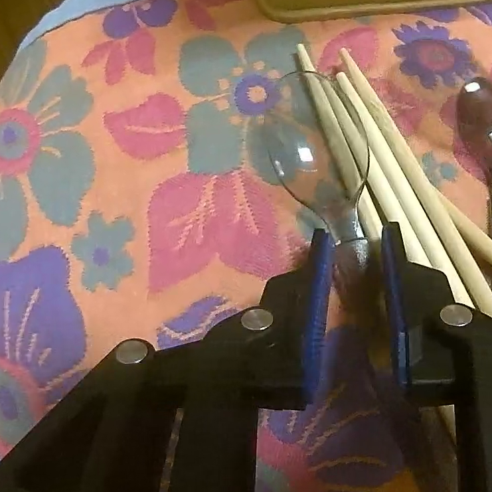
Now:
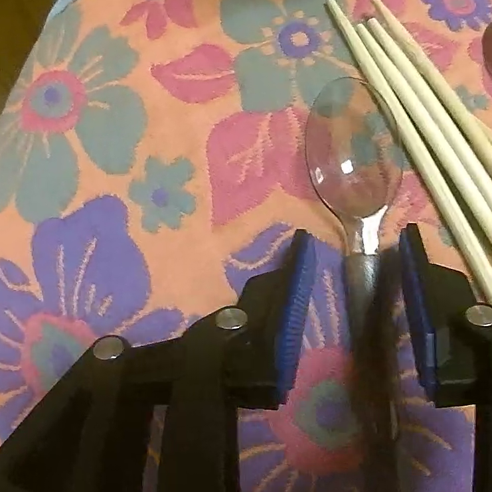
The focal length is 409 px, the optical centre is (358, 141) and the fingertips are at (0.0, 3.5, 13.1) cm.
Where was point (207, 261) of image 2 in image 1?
[141, 327]
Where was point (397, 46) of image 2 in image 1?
[361, 104]
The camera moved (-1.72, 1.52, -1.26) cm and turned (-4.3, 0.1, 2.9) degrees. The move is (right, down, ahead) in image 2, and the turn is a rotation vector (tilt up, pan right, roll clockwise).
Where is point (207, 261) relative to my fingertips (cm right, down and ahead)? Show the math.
Match in image 1: (141, 327)
Lens distortion: too large to triangulate
Depth ≈ 12.5 cm
Right of the camera ≈ -5.0 cm
Down from the camera ≈ 4.0 cm
Offset = (right, down, depth) - fingertips = (-5.0, 4.0, 12.5) - (0.0, 3.5, 13.1) = (-5.0, 0.5, -0.6) cm
Between the fingers? maybe
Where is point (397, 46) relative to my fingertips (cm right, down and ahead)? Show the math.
Match in image 1: (361, 104)
Lens distortion: small
Without the rotation = (361, 104) rotated by (4.3, -0.1, -2.9) degrees = (358, 73)
Parallax in x = 358 - 397 = -39 px
Pixels from centre = 358 - 358 = 0 px
Depth = (focal length · move right - pixels from centre · move ahead) / parallax = (409 · (-1.72) - 0 · (-1.26)) / (-39) = (-703.48 - 0) / (-39) = -703.48 / (-39) = 18.0 cm
Right of the camera = (x - centre x) · depth / focal length = (397 - 358) · 18.0 / 409 = 1.7 cm
Down from the camera = (y - centre y) · depth / focal length = (46 - 141) · 18.0 / 409 = -4.2 cm
Offset = (right, down, depth) - fingertips = (1.7, -4.2, 18.0) - (0.0, 3.5, 13.1) = (1.7, -7.7, 4.9) cm
Between the fingers? no
